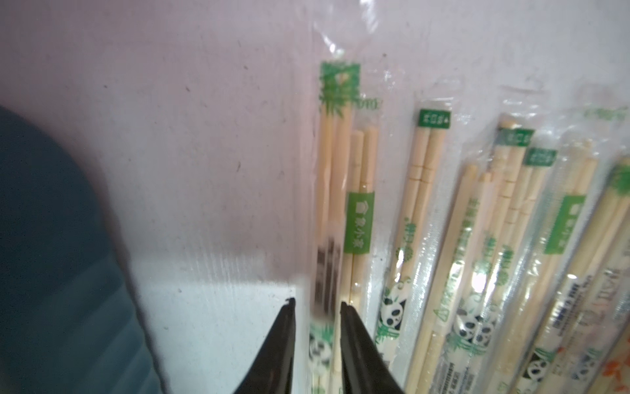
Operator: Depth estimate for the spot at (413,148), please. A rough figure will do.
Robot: 9cm
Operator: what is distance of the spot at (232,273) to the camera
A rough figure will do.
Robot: 10cm
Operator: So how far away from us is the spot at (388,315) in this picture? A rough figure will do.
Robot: 11cm
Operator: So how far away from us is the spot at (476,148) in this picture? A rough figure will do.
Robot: 9cm
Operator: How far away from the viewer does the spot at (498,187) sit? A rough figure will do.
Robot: 9cm
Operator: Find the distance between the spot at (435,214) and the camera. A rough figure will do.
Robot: 9cm
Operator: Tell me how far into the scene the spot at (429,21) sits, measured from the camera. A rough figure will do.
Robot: 7cm
